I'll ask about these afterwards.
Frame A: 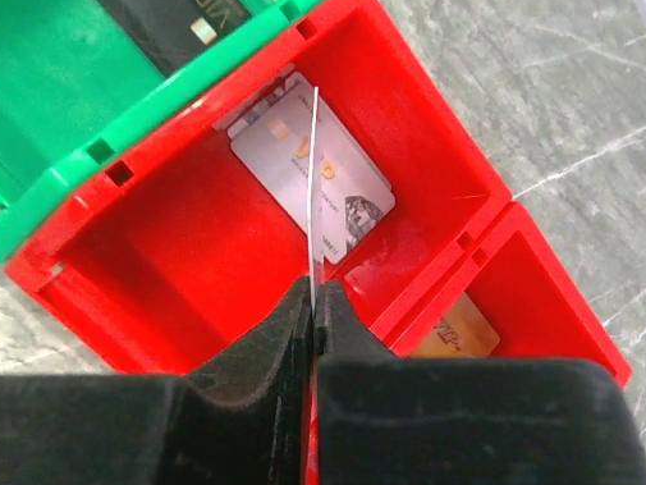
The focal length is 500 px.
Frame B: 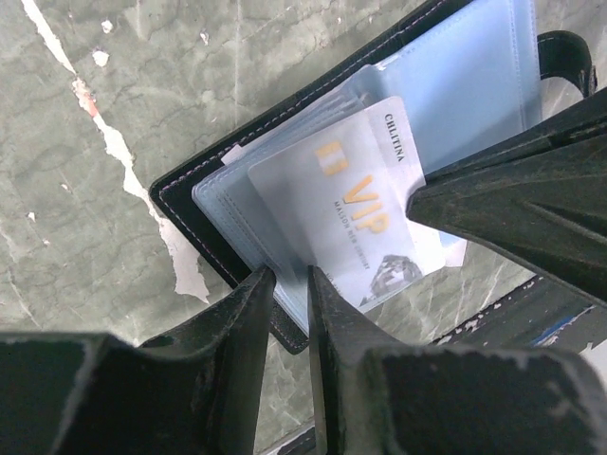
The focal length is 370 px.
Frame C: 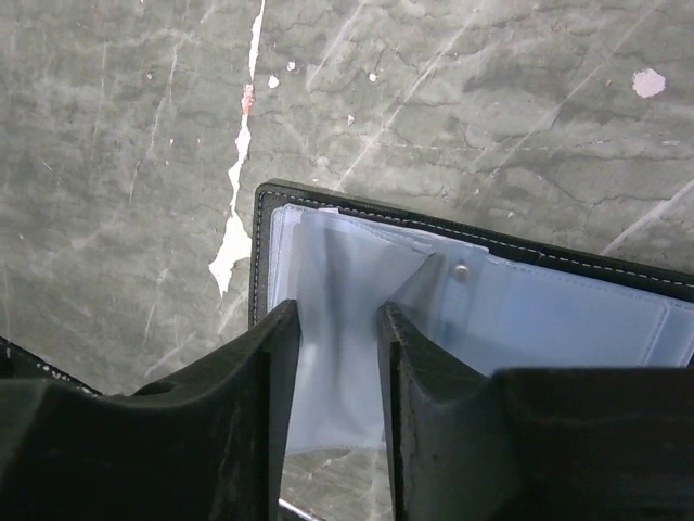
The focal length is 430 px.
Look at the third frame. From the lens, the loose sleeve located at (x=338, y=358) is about 16.8 cm away.
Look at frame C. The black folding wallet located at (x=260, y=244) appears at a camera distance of 17.0 cm.
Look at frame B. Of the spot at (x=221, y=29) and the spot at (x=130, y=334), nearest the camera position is the spot at (x=221, y=29).
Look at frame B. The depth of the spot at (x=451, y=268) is 20.4 cm.
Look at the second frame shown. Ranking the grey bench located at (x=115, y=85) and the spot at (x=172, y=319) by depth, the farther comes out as the spot at (x=172, y=319).
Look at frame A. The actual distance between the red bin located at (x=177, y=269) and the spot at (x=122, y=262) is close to 2.6 cm.
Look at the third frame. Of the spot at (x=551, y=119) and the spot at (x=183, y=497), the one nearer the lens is the spot at (x=183, y=497).
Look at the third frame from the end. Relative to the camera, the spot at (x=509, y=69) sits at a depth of 32.5 cm.
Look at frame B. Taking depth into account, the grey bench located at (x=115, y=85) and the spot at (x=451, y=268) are 17.9 cm apart.
